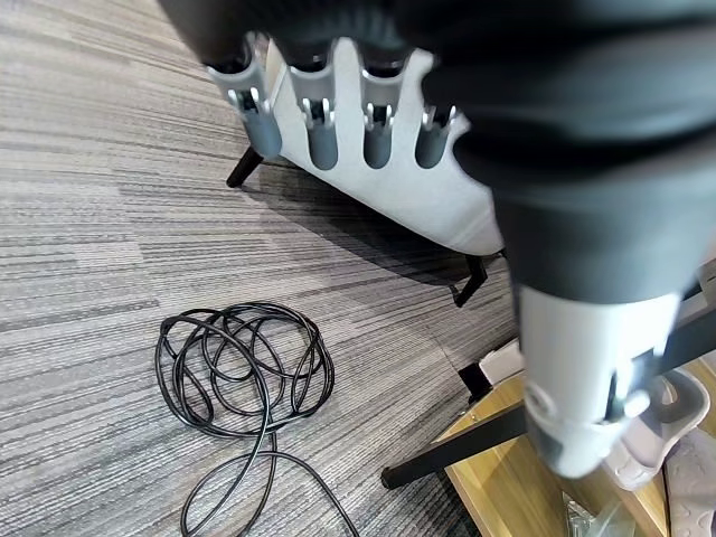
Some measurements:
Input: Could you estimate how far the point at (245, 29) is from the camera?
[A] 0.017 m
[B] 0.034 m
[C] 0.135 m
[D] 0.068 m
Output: D
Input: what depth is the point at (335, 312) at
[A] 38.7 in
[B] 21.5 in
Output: B
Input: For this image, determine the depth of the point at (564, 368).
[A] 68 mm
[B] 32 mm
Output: A
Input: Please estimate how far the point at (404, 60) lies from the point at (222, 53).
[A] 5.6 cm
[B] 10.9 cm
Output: A
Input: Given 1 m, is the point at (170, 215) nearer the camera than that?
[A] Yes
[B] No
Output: A
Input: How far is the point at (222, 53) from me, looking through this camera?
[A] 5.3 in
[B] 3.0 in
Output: B
